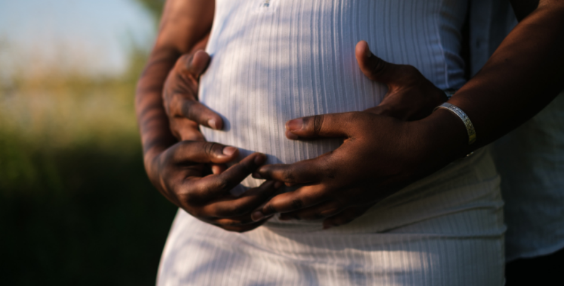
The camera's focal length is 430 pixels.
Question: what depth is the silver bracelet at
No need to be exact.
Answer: around 42 centimetres

